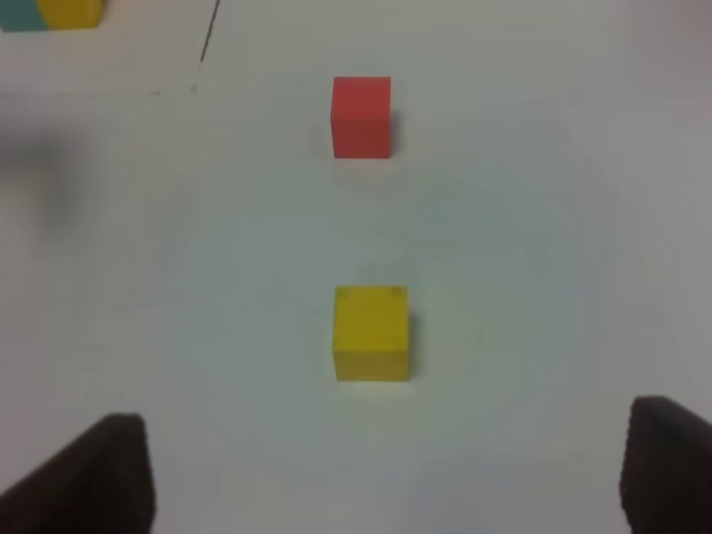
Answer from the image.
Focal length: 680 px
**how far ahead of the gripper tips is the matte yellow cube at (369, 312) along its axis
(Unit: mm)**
Along the gripper's pointing direction, the matte yellow cube at (369, 312) lies ahead of the fingertips by 223 mm.

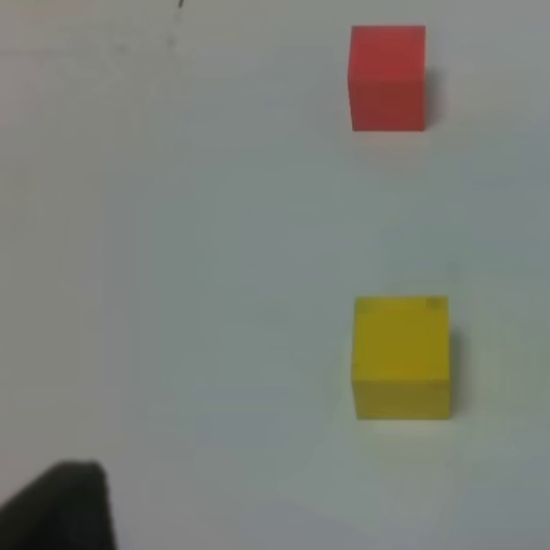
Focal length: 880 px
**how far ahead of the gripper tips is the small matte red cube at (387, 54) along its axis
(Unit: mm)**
Along the gripper's pointing direction, the small matte red cube at (387, 54) lies ahead of the fingertips by 365 mm.

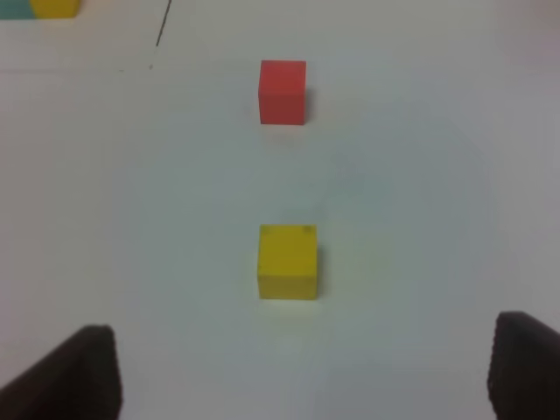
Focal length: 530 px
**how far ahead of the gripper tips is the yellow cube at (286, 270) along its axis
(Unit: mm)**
Along the gripper's pointing direction, the yellow cube at (286, 270) lies ahead of the fingertips by 208 mm.

